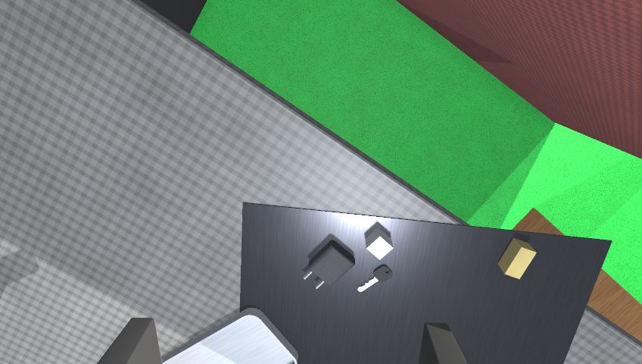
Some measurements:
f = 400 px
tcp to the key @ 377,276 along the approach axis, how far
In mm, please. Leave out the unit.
293

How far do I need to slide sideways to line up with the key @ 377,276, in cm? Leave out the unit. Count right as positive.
7.6

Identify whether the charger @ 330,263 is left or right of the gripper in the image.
right

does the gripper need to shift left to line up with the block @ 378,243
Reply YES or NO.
NO

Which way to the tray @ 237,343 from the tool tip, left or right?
left

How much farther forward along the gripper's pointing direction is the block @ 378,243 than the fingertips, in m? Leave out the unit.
0.277

